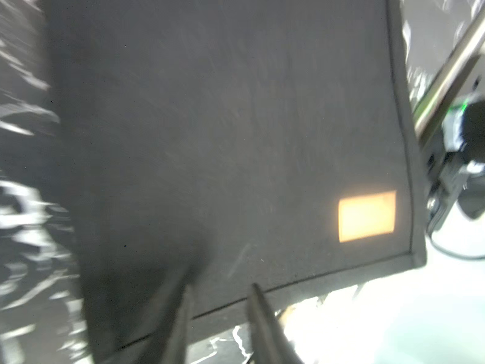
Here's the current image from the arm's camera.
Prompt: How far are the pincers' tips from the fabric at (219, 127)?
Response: roughly 0.089 metres

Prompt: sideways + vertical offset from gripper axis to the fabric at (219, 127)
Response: left 0.001 metres / up 0.056 metres

